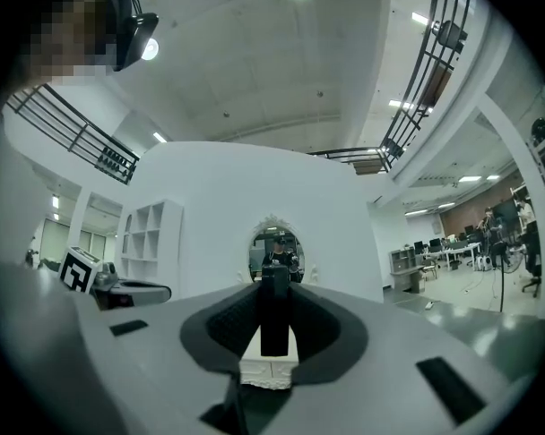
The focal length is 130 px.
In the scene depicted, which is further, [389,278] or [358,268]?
[389,278]

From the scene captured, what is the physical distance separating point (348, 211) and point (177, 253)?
5.688 ft

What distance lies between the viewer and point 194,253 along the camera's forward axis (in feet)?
4.025

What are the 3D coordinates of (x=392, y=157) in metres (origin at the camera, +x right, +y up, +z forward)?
(3.065, 1.567, 2.607)

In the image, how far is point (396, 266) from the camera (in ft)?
9.477

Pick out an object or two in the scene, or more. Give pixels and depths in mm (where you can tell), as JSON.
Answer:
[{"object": "white vanity", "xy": [269, 370]}, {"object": "slim black makeup stick", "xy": [274, 324], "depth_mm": 94}]

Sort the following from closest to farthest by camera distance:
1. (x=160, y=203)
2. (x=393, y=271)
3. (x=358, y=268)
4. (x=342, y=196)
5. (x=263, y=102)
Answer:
(x=358, y=268), (x=342, y=196), (x=160, y=203), (x=393, y=271), (x=263, y=102)

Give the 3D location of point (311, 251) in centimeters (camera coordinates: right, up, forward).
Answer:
(29.7, -25.7, 98.9)

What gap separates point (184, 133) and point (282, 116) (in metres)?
3.698

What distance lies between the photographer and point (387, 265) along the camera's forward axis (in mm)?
2990

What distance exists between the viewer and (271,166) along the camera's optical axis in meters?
1.312

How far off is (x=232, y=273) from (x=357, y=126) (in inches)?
207.41

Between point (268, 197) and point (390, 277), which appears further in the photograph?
point (390, 277)

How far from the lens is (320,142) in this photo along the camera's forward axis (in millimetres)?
5004

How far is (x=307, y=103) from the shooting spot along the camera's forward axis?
11.426 feet

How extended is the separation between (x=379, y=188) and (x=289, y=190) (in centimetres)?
268.4

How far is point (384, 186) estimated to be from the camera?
2508mm

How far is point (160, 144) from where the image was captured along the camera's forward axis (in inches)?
81.65
